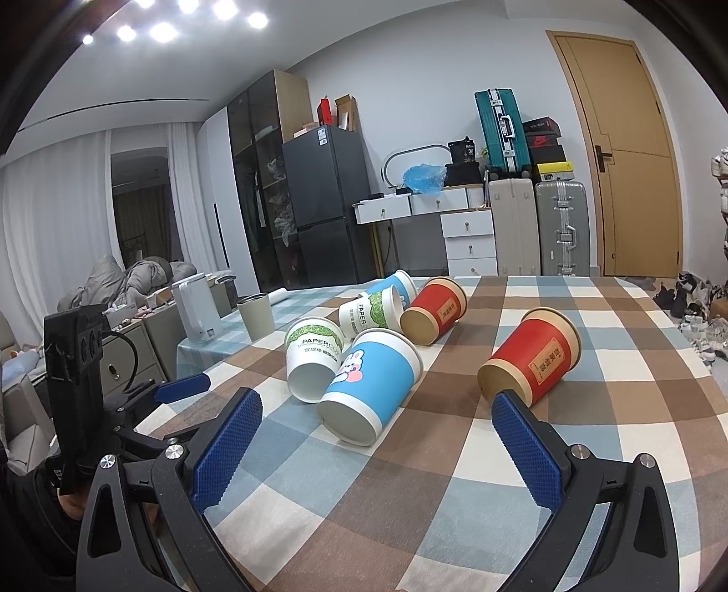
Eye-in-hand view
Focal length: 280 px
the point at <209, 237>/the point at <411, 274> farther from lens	the point at <209, 237>
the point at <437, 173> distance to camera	1.76 m
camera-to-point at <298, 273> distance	2.57 m
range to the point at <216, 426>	0.08 m
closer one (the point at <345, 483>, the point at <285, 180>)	the point at <345, 483>
